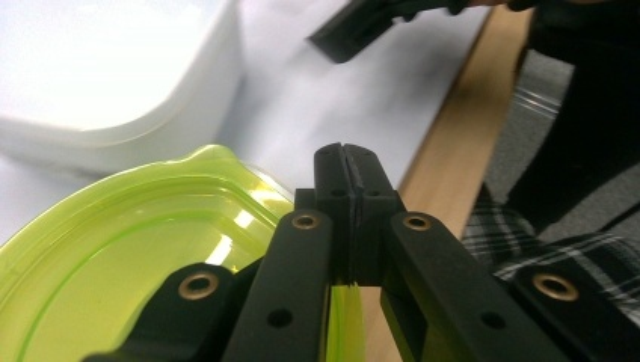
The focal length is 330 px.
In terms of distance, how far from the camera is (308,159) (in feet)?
0.637

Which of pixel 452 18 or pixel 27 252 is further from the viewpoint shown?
pixel 452 18

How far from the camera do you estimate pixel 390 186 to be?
9.2 centimetres

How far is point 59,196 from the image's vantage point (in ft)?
0.552

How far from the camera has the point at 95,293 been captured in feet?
0.461

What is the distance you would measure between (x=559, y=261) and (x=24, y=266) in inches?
11.02

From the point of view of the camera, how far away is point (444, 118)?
0.764 feet

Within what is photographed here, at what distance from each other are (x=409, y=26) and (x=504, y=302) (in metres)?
0.259

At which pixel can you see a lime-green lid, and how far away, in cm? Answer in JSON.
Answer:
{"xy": [129, 255], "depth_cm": 15.3}

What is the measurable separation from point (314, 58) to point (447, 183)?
127mm

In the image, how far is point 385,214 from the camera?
3.40 inches

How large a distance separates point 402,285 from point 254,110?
16.1 cm

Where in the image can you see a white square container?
[113, 74]

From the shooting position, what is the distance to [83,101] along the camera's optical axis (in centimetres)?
18.1

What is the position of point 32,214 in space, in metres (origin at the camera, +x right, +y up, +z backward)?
(-0.144, -0.017, -0.162)

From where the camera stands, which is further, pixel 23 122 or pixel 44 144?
pixel 44 144

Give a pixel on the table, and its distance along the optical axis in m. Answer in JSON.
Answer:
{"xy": [444, 128], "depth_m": 0.228}

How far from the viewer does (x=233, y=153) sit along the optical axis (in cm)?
19.1

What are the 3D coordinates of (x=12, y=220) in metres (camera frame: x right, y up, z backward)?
(-0.151, -0.020, -0.160)

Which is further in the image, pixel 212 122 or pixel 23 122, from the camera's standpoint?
pixel 212 122
